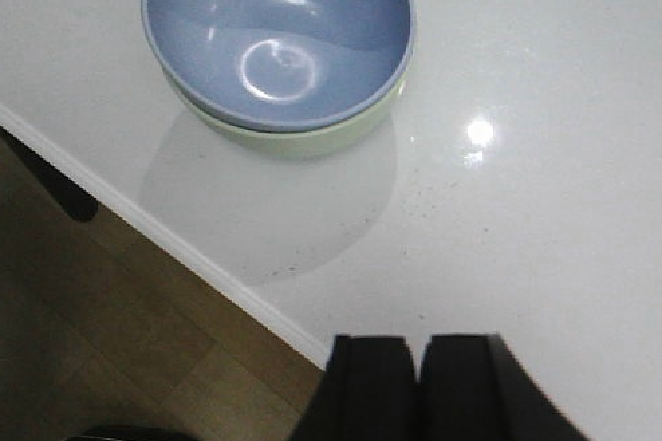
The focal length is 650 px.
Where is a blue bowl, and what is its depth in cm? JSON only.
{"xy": [278, 14], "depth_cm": 39.0}
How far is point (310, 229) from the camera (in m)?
0.352
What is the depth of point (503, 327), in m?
0.327
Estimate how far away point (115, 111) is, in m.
0.388
